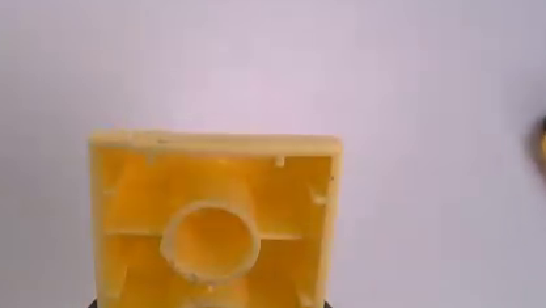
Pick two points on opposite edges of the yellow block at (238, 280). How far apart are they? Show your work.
True span ≈ 3.2 cm
Endpoints: (97, 277), (325, 283)
Span in the image = √((325 - 97)² + (283 - 277)²) = 228 px
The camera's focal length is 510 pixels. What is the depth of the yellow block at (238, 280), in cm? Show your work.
Distance = focal length × true span / span in the image = 510 × 3.2 / 228 = 7.2 cm
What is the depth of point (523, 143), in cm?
28.2
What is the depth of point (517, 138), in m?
0.28
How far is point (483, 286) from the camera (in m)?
0.28
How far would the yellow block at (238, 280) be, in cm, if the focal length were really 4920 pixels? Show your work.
Distance = focal length × true span / span in the image = 4920 × 3.2 / 228 = 69.1 cm
